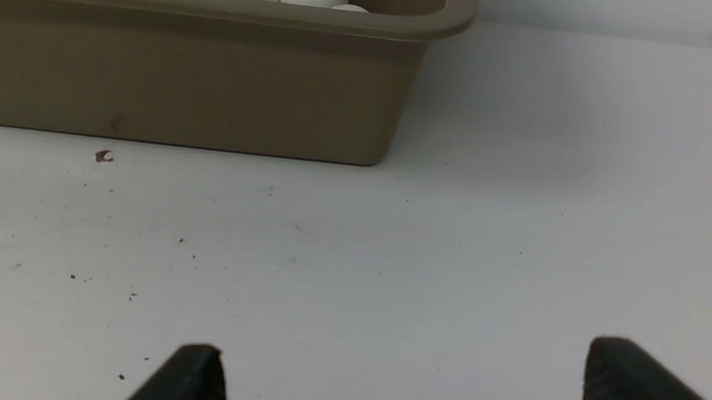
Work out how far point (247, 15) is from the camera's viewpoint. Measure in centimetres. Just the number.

35.2

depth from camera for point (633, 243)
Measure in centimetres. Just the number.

40.2

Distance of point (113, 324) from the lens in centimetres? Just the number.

33.6

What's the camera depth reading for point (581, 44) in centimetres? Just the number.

56.8

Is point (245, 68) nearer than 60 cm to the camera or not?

yes

